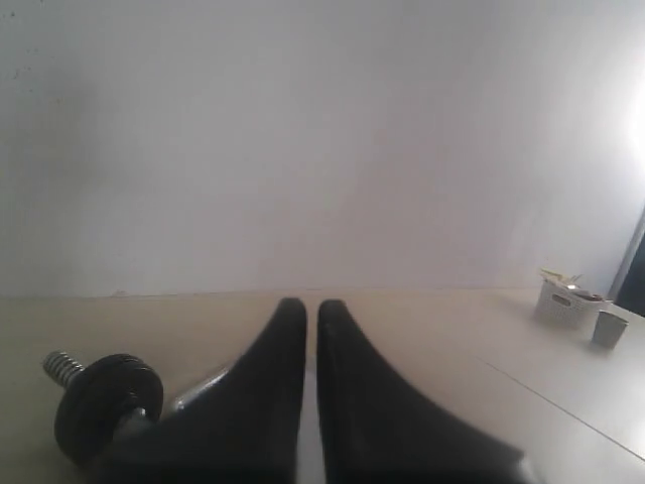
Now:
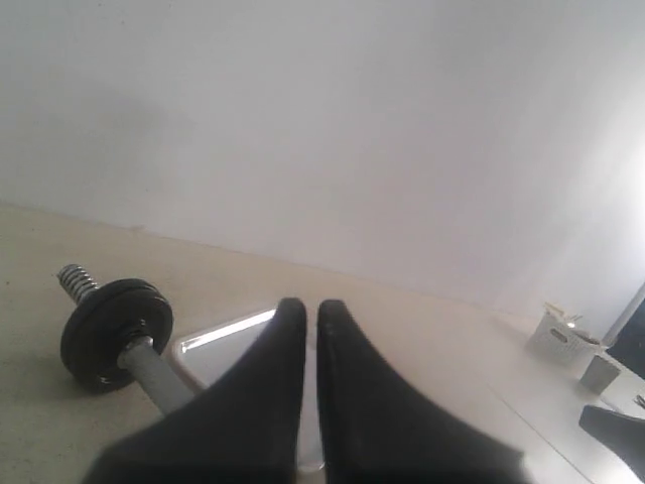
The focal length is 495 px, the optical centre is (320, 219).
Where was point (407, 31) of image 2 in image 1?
[342, 46]
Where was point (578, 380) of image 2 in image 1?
[589, 340]
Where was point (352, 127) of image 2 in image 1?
[310, 148]
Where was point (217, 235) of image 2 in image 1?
[201, 281]
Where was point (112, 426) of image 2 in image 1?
out of view
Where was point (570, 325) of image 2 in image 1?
[571, 287]
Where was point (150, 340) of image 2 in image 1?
[142, 411]
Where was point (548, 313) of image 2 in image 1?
[546, 280]
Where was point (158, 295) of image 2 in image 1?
[143, 366]
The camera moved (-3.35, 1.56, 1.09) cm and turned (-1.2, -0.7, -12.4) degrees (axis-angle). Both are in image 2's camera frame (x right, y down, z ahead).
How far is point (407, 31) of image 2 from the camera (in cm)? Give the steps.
Match in image 1: (342, 46)
Lens distortion: small
With the camera's turn undone = (342, 46) rotated by (1.2, 0.7, 12.4) degrees = (386, 44)
Disparity in x = 386 − 407 = -21 px
Pixels from centre = 386 − 320 = 66 px
Depth = (focal length × move right − pixels from centre × move ahead) ÷ disparity = (495 × (-3.35) − 66 × 1.09) ÷ (-21) = (-1658.25 − 71.94) ÷ (-21) = -1730.19 ÷ (-21) = 82.4 cm
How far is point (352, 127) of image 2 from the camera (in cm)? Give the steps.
Match in image 1: (310, 148)
Lens distortion: small
With the camera's turn undone = (310, 148) rotated by (1.2, 0.7, 12.4) degrees = (333, 138)
Disparity in x = 333 − 352 = -19 px
Pixels from centre = 333 − 320 = 13 px
Depth = (focal length × move right − pixels from centre × move ahead) ÷ disparity = (495 × (-3.35) − 13 × 1.09) ÷ (-19) = (-1658.25 − 14.17) ÷ (-19) = -1672.42 ÷ (-19) = 88.0 cm
